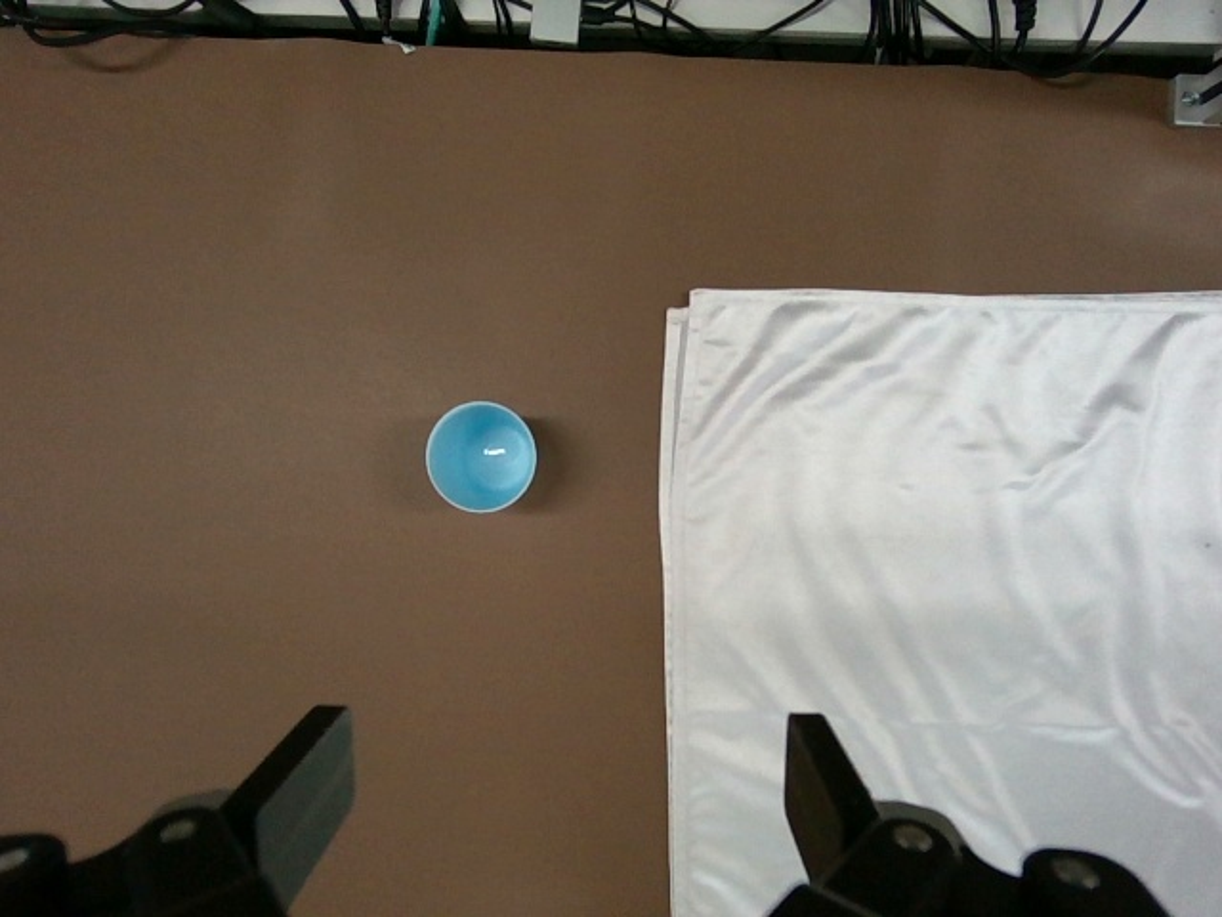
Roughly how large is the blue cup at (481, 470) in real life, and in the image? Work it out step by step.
True span ~ 8.1 cm
Edges: (481, 402), (481, 511)
Span in the image = 511 - 402 = 109 px
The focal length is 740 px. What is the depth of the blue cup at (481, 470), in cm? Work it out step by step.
Distance from the camera = focal length * true span / span in the image = 740 * 8.1 / 109 = 55.0 cm
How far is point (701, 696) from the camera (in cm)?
59.4
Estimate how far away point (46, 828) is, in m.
0.587
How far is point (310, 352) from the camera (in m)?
0.595
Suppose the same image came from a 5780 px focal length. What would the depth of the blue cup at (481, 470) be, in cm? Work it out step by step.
Distance from the camera = focal length * true span / span in the image = 5780 * 8.1 / 109 = 429.5 cm
